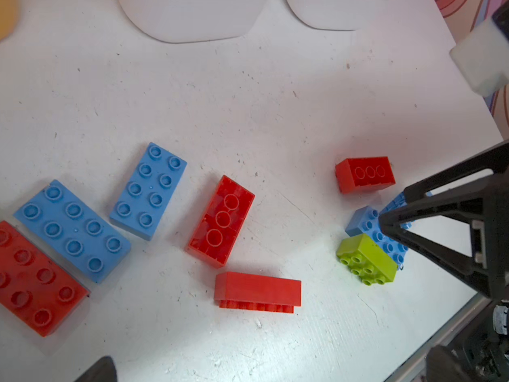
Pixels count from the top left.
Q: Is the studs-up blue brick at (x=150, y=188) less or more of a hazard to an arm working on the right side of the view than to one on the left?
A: Less
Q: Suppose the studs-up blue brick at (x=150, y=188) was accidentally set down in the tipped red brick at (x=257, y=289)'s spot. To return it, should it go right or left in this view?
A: Left
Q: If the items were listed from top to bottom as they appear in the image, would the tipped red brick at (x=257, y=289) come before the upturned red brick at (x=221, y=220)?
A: No
